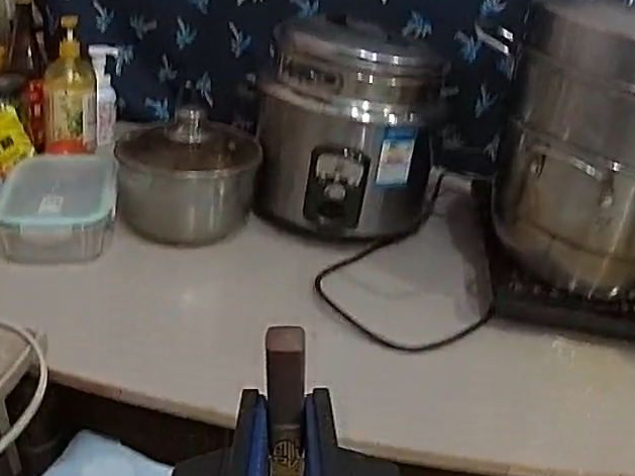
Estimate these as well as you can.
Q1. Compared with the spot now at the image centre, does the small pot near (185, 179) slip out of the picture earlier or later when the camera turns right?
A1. Earlier

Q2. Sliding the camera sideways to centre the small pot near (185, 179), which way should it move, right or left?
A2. Left

